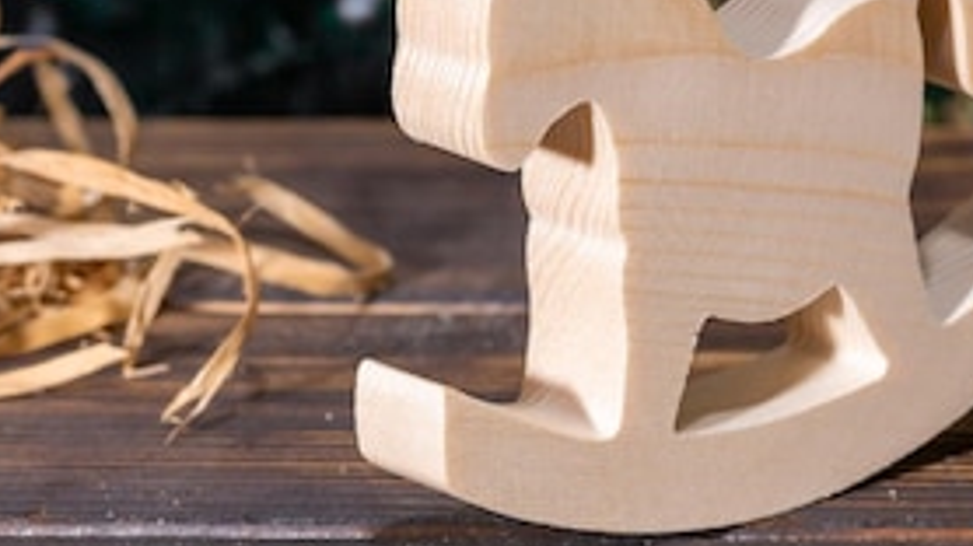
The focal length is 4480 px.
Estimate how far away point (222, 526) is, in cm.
76.3
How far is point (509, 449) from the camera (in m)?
0.74
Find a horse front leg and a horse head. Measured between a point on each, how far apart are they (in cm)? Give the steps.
Horse front leg: pixel (596, 295), depth ≈ 74.9 cm
Horse head: pixel (519, 5), depth ≈ 72.0 cm
Offset in the image plane ≈ 5.0 cm
Depth offset = 74.9 - 72.0 = 2.9 cm
Total distance = √(offset in the image plane² + depth offset²) = √(5.0² + 2.9²) = 5.8 cm
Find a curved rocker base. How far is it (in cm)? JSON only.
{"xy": [754, 404], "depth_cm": 77.2}
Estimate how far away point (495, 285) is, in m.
0.91
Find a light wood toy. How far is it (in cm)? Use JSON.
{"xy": [715, 190], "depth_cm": 75.3}
